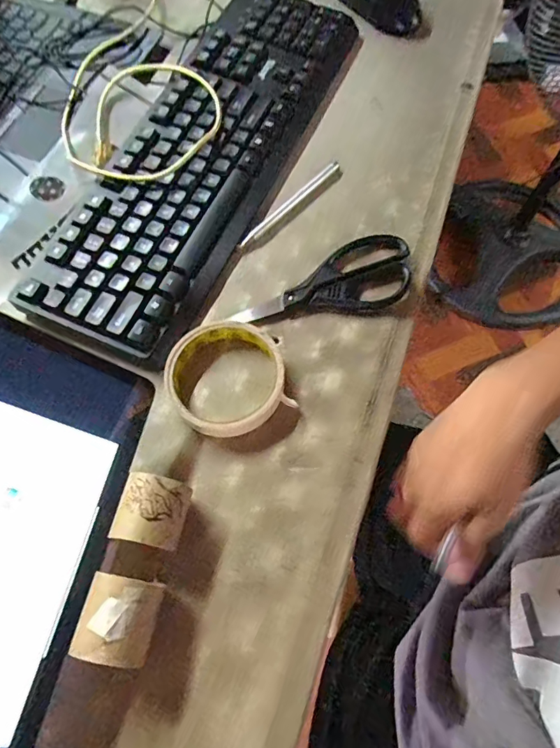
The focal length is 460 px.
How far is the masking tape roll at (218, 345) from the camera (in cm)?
34.3
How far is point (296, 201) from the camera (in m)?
0.404
